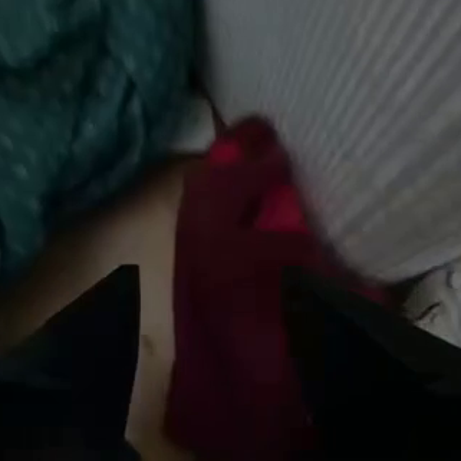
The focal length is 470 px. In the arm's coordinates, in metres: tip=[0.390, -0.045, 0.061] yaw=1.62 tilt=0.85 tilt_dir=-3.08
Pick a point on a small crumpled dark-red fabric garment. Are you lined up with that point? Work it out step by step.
Small crumpled dark-red fabric garment: at (247, 282)
Going straight down, the gripper lands at: (203, 330)
Gap right in the picture ≈ 0.014 m
Gap up in the picture ≈ 0.012 m
Picture right, in the arm's axes = (cos(yaw), sin(yaw)) = (cos(1.62), sin(1.62)) = (-0.049, 0.999)
Picture up, in the arm's axes = (-sin(yaw), cos(yaw)) = (-0.999, -0.049)
Move = gap right · picture right + gap up · picture up = 0.014 · (-0.049, 0.999) + 0.012 · (-0.999, -0.049) = (-0.013, 0.013) m
Target = tip + move = (0.390, -0.045) + (-0.013, 0.013) = (0.377, -0.032) m
Distance to move = √((-0.013)² + 0.013²) = 0.018 m
Lined up (within 0.02 m)? 0.018 < 0.02, so yes
